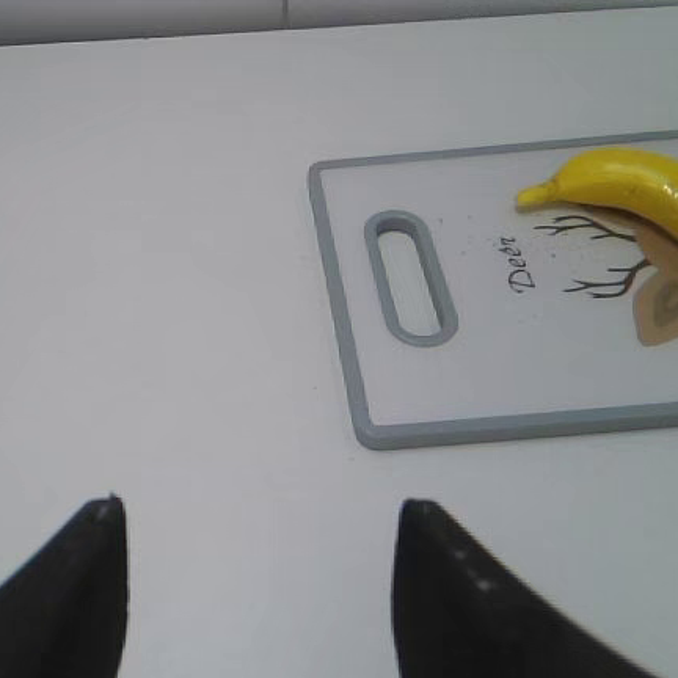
Identify whether the banana near (647, 184) is left or right of the gripper in the image. I'd say right.
In the end effector frame, what up/down move lines me up with the banana near (647, 184)? (in cm) 0.6 cm up relative to the gripper axis.
